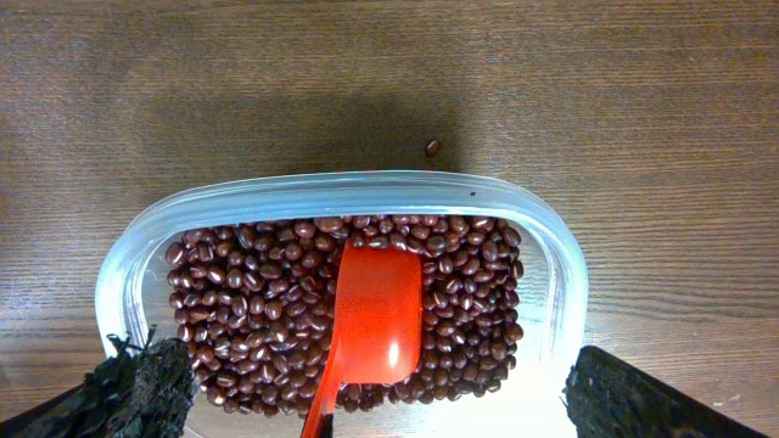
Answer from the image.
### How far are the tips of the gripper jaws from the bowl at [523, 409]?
The gap is 19.1 centimetres.

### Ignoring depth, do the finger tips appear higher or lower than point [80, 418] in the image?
In the image, the finger tips appear higher than point [80, 418].

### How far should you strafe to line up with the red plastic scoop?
0.3 centimetres left or so.

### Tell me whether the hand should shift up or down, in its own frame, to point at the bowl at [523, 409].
Move down.

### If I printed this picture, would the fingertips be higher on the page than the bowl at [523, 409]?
Yes.

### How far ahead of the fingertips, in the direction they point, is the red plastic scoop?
About 3.7 centimetres.

